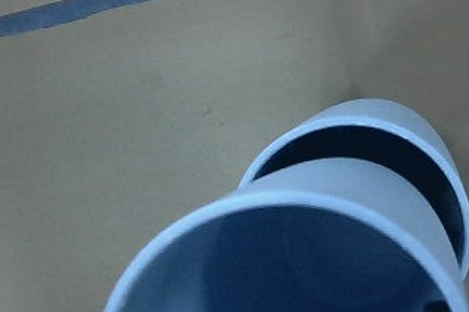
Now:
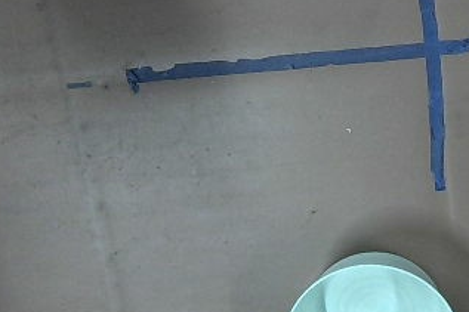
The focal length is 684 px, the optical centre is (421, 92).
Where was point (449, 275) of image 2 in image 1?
out of view
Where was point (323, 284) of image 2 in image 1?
out of view
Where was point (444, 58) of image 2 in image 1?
out of view
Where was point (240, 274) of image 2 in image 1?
out of view
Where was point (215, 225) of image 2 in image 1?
out of view
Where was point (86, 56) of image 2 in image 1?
out of view
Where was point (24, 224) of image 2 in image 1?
out of view
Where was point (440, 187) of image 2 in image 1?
out of view
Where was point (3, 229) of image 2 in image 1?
out of view
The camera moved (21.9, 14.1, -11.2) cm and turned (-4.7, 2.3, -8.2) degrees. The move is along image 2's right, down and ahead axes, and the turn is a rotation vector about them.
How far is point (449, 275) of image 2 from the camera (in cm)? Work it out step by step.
Match in image 1: out of view, so can't triangulate
Estimated depth ≈ 49.6 cm
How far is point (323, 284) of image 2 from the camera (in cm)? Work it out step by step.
Match in image 1: out of view, so can't triangulate
Estimated depth ≈ 48.7 cm
